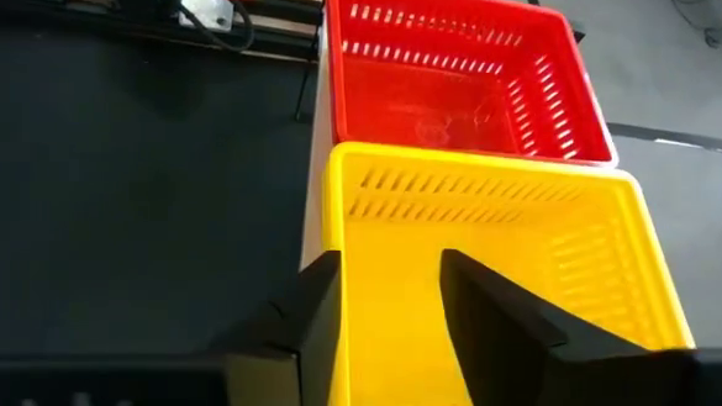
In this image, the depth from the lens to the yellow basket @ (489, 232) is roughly 0.230m.
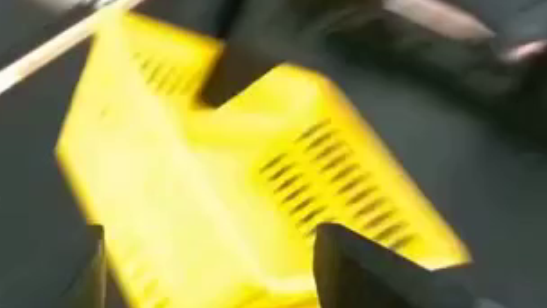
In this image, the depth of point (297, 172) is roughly 0.291m.
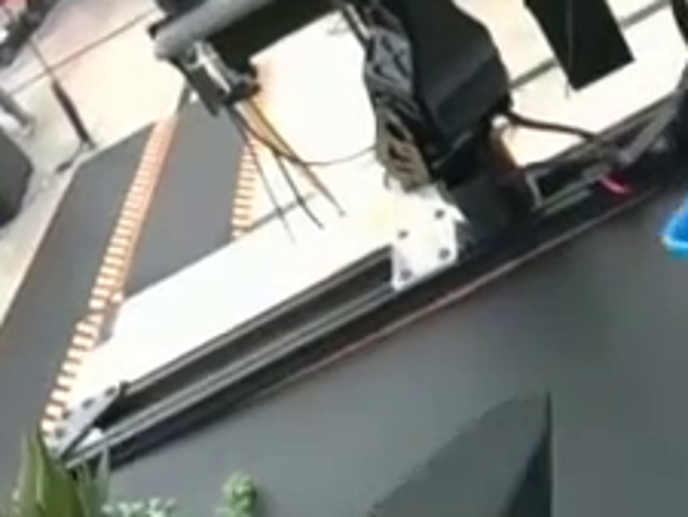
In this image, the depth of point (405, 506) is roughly 0.076m.
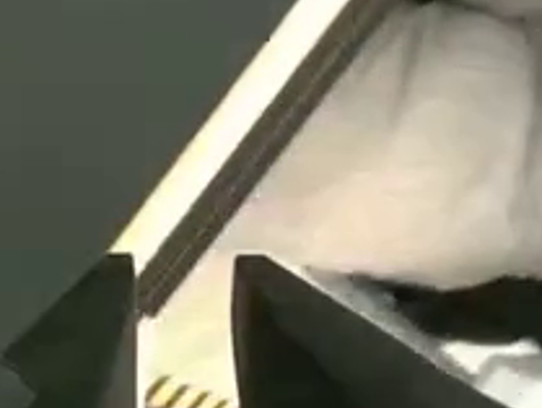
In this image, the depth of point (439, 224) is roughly 0.725m.
